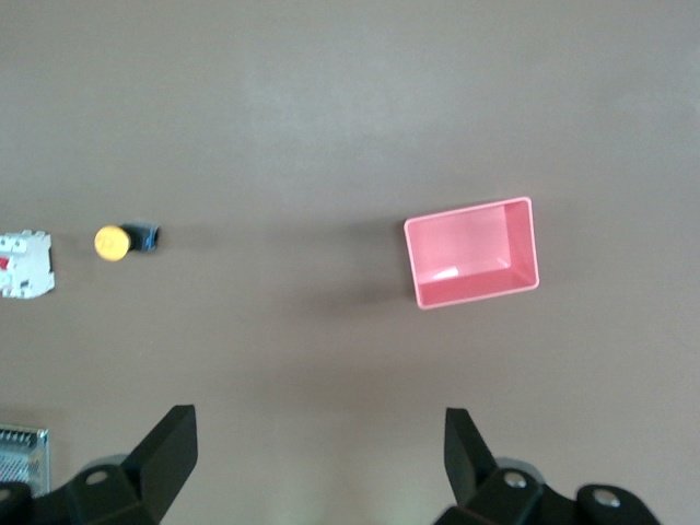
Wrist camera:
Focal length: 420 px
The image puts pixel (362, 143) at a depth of 20.8 in.
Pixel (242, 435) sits 24.7 in from the camera.
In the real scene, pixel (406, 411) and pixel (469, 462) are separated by 20.7 in, point to point.
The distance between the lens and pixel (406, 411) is 24.2 in.
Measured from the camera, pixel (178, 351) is 23.5 in away.
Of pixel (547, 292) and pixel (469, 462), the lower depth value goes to pixel (469, 462).
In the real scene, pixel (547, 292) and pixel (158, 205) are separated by 20.8 in, point to point.
